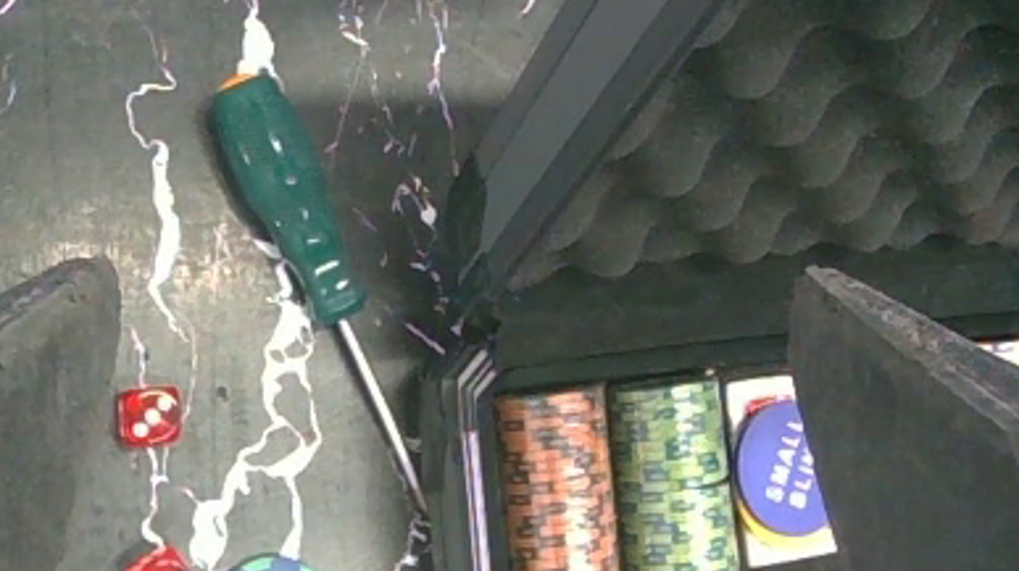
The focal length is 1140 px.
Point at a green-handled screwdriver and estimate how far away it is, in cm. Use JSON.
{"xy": [267, 143], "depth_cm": 37.4}
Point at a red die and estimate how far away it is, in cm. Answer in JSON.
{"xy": [148, 406], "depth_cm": 36.2}
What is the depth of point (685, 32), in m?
0.231
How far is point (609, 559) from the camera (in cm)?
36.6
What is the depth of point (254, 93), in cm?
37.6
